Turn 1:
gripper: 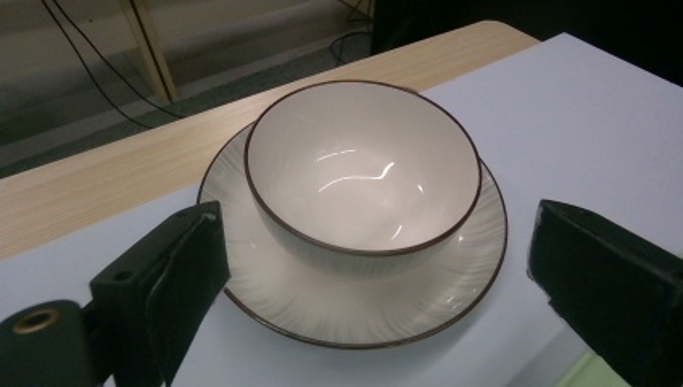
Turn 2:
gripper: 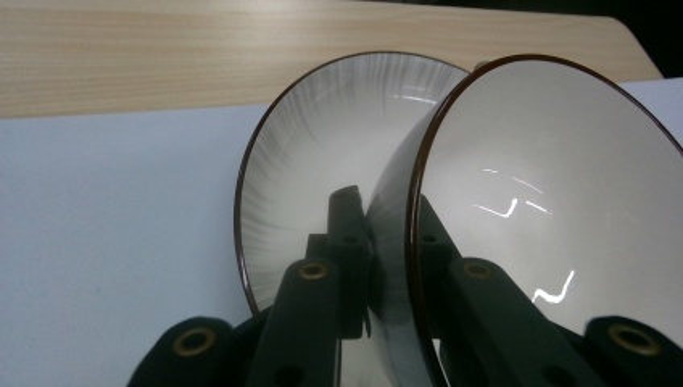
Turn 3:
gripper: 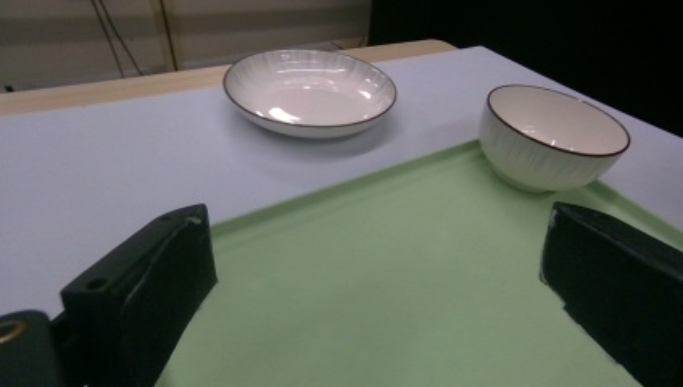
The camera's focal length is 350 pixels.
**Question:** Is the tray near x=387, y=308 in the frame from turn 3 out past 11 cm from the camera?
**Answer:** Yep

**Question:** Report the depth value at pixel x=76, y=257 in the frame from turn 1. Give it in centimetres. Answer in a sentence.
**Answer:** The camera sees pixel x=76, y=257 in the frame from turn 1 at a depth of 20.6 cm.

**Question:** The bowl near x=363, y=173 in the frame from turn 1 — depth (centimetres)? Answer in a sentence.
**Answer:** The bowl near x=363, y=173 in the frame from turn 1 sits 23.2 cm from the camera.

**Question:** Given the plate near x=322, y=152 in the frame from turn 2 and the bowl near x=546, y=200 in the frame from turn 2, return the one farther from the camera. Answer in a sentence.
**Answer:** Of the plate near x=322, y=152 in the frame from turn 2 and the bowl near x=546, y=200 in the frame from turn 2, the one farther from the camera is the plate.

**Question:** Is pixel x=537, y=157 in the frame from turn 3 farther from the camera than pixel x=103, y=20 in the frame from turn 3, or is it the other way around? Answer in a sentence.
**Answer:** Comparing pixel x=537, y=157 in the frame from turn 3 with pixel x=103, y=20 in the frame from turn 3, the object at greater depth is pixel x=103, y=20 in the frame from turn 3.

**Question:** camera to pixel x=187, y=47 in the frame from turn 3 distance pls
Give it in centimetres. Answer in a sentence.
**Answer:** The camera is separated from pixel x=187, y=47 in the frame from turn 3 by 140.7 cm.

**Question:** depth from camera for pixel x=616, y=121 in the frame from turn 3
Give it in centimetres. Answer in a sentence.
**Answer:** Seen from the camera, pixel x=616, y=121 in the frame from turn 3 lies at a depth of 29.6 cm.

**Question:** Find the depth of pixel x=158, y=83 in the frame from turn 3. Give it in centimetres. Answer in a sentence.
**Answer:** The depth of pixel x=158, y=83 in the frame from turn 3 is 44.3 cm.

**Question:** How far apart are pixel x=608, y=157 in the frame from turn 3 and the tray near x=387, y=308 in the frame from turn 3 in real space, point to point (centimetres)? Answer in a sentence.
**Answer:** As the crow flies, pixel x=608, y=157 in the frame from turn 3 to the tray near x=387, y=308 in the frame from turn 3 is 19.7 cm.

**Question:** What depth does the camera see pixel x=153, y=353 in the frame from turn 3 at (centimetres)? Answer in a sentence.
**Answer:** Judging by eye, pixel x=153, y=353 in the frame from turn 3 is 6.4 cm from the camera.

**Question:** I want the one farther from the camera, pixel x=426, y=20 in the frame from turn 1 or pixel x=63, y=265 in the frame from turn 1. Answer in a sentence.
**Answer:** Of the two, pixel x=426, y=20 in the frame from turn 1 and pixel x=63, y=265 in the frame from turn 1, the farther is pixel x=426, y=20 in the frame from turn 1.

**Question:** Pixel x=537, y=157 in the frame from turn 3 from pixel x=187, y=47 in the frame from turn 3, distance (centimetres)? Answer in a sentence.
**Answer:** The vector from pixel x=537, y=157 in the frame from turn 3 to pixel x=187, y=47 in the frame from turn 3 has a length of 149.2 cm.

